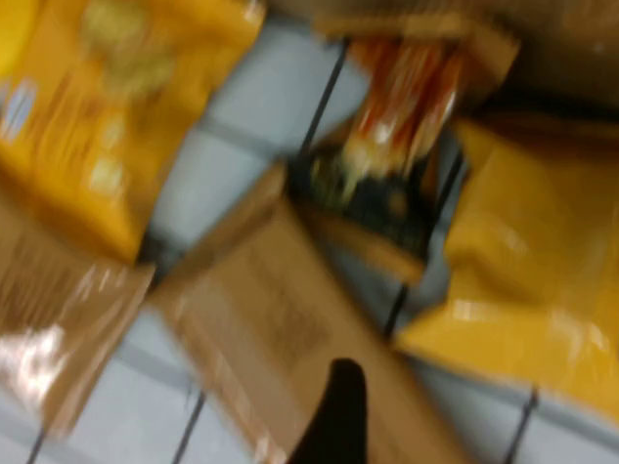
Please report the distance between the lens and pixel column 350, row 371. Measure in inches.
4.2
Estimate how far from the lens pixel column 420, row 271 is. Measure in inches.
7.1
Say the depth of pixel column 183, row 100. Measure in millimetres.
193
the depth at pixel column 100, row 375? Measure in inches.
8.2
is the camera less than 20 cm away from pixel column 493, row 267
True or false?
True
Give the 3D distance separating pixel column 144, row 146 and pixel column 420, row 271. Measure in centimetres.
9.5
